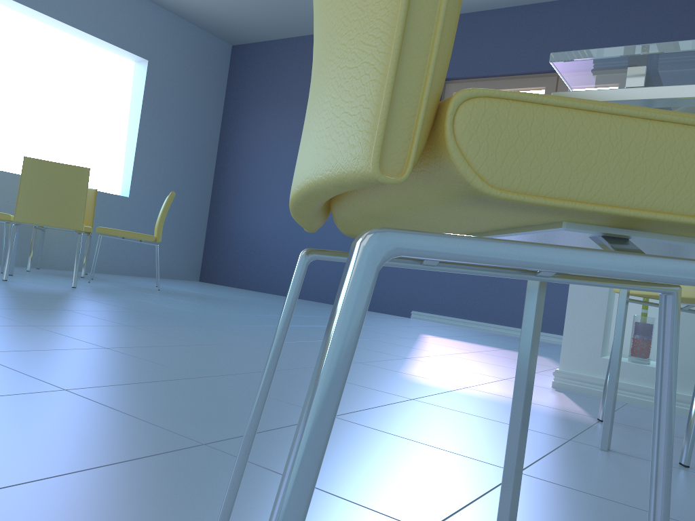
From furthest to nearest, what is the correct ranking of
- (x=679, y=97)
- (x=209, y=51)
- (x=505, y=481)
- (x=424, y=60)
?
1. (x=209, y=51)
2. (x=505, y=481)
3. (x=679, y=97)
4. (x=424, y=60)

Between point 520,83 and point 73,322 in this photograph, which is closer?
point 73,322

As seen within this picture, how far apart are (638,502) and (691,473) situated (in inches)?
11.9

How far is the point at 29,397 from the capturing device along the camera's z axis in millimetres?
1072

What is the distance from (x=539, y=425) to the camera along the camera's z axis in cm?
143

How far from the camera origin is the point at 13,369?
1273 millimetres

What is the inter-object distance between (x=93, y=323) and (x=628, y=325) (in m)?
1.98

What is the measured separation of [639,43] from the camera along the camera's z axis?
13.5 feet

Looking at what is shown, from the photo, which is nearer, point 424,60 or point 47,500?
point 424,60

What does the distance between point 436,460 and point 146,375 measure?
0.72 meters

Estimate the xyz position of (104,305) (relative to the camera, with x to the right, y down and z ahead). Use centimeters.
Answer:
(-111, 21, 275)

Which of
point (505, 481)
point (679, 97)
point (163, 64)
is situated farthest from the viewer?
point (163, 64)

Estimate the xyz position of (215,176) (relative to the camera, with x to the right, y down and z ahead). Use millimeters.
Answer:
(-1377, -881, 6279)

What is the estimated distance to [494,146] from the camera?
0.21m

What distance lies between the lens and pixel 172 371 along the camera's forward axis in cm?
148

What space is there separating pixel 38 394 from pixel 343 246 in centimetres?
425

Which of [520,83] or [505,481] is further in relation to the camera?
[520,83]

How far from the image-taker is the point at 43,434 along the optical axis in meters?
0.89

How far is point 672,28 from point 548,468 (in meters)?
3.94

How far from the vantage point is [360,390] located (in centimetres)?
155

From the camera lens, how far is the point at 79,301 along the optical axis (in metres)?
2.78

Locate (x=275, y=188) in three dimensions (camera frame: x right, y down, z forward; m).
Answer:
(-0.70, -0.69, 5.80)

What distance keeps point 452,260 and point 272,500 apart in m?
0.63
